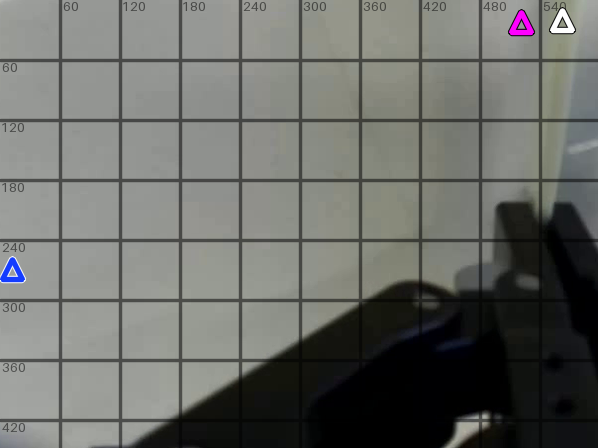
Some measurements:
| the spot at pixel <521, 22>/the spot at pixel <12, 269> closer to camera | spot at pixel <521, 22> |
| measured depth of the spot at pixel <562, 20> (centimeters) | 14.6 |
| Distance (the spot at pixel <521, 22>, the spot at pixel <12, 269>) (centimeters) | 13.7 |
